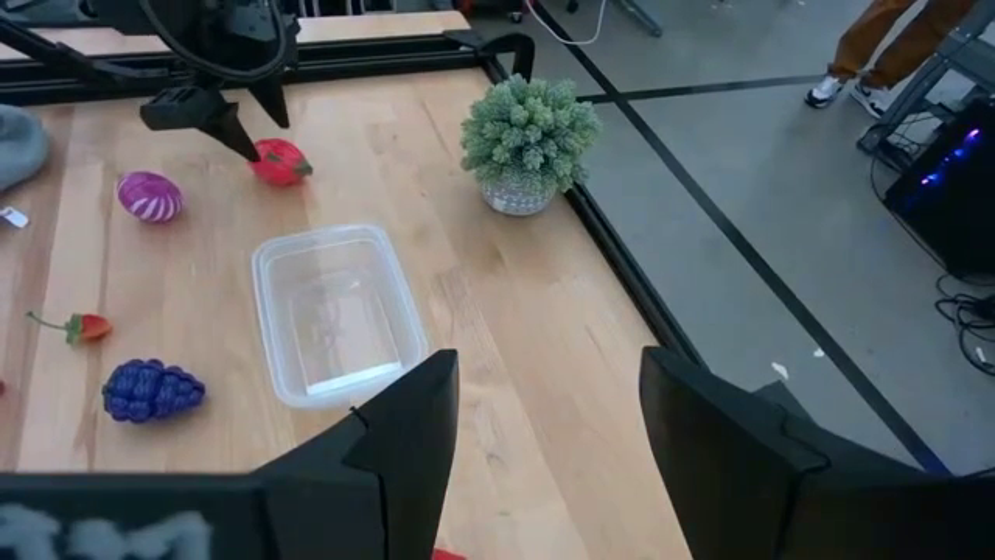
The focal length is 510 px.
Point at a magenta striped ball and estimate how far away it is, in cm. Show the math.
Pixel: (150, 196)
Opposite edges: (149, 173), (149, 221)
Apparent size = 221 - 173 = 48 px
Real size ~ 4.8 cm
Distance = focal length * real size / apparent size = 510 * 4.8 / 48 = 51.0 cm
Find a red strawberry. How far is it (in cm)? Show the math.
Pixel: (282, 168)
Opposite edges: (275, 184), (289, 142)
Apparent size = sqrt((289 - 275)**2 + (184 - 142)**2) = 44 px
Real size ~ 4.8 cm
Distance = focal length * real size / apparent size = 510 * 4.8 / 44 = 55.6 cm
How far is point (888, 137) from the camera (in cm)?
236.1
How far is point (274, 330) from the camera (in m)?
0.414
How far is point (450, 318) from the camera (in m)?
0.493
